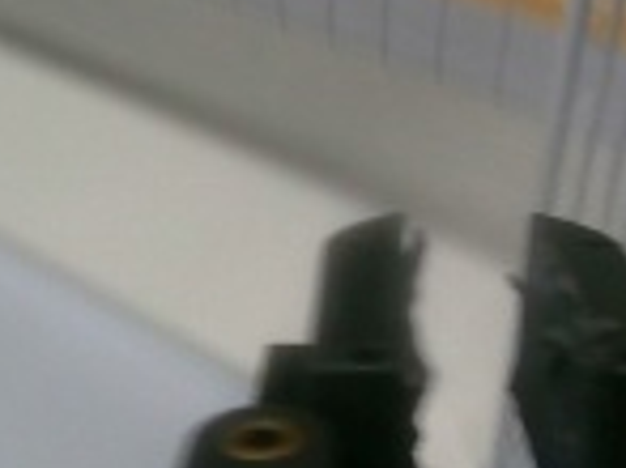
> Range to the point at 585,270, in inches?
3.7 inches
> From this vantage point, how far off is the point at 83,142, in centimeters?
34.0 centimeters
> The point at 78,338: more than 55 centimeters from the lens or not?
no
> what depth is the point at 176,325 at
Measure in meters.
0.273 meters
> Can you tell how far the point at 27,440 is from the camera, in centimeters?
26.0 centimeters
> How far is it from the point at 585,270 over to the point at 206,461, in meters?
0.045 meters
